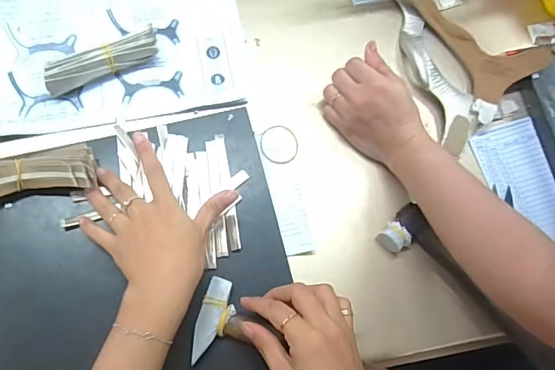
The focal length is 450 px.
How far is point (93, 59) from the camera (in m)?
0.474
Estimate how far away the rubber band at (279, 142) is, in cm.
49.4
